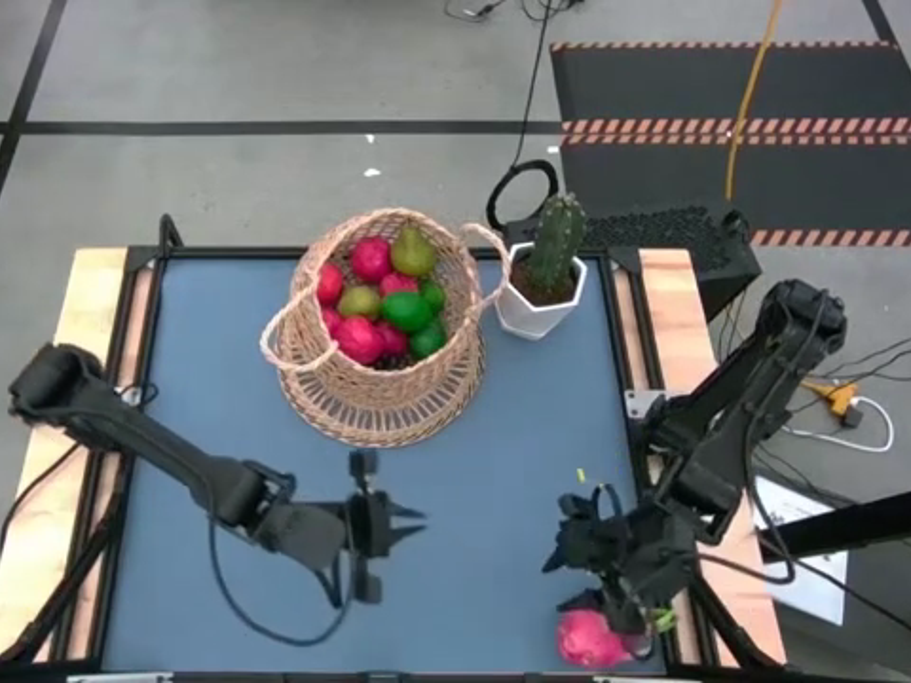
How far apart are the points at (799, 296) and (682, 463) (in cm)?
25.0
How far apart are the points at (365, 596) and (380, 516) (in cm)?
10.5
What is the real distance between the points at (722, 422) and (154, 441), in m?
0.627
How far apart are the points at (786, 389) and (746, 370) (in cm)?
14.7
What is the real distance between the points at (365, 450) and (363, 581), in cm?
14.8
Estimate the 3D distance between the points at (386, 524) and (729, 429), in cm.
38.9
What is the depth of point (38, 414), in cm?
63.9
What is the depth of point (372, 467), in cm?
72.2
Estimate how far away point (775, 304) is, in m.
0.703
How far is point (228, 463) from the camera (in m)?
0.664
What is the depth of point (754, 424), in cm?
65.3
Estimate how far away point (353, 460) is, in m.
0.745
